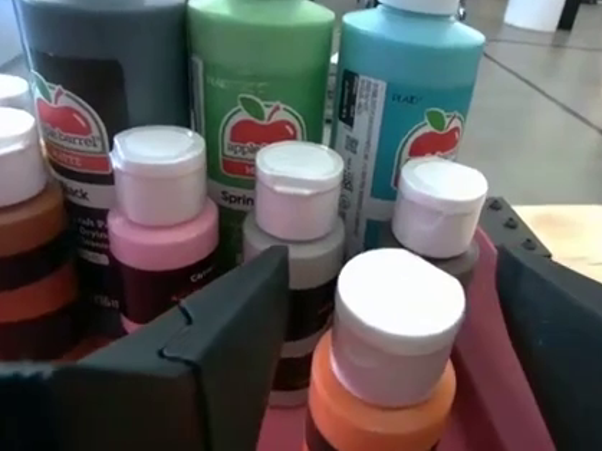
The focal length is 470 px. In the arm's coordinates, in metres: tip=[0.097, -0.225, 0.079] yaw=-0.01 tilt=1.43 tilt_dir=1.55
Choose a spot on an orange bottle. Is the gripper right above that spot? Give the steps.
Orange bottle: at (384, 351)
Spot straight below the gripper: (404, 266)
Gap right in the image ≈ -0.006 m
Gap up in the image ≈ -0.026 m
Image right, in the arm's axes = (cos(yaw), sin(yaw)) = (cos(-0.01), sin(-0.01)) = (1.000, -0.010)
Image up, in the arm's axes = (-sin(yaw), cos(yaw)) = (0.010, 1.000)
Move = gap right × image right + gap up × image up = -0.006 × (1.000, -0.010) + (-0.026) × (0.010, 1.000) = (-0.006, -0.026) m
New position = tip + move = (0.097, -0.225) + (-0.006, -0.026) = (0.091, -0.251) m
Length of the move = √((-0.006)² + (-0.026)²) = 0.027 m
Lined up (within 0.02 m)? 0.027 ≥ 0.02, so no
